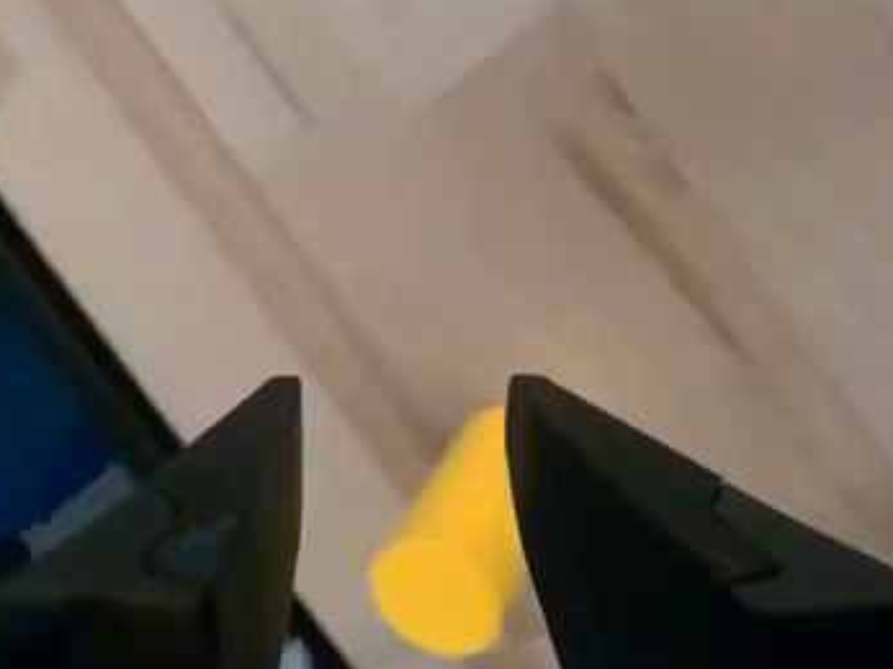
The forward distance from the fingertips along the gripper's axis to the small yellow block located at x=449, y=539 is 5 centimeters.
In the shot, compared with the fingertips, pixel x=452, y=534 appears lower.
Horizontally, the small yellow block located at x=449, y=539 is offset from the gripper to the right.
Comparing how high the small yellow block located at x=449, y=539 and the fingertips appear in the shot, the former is lower.
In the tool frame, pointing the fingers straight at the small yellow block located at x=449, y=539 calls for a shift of 1 centimeter right and 6 centimeters down.
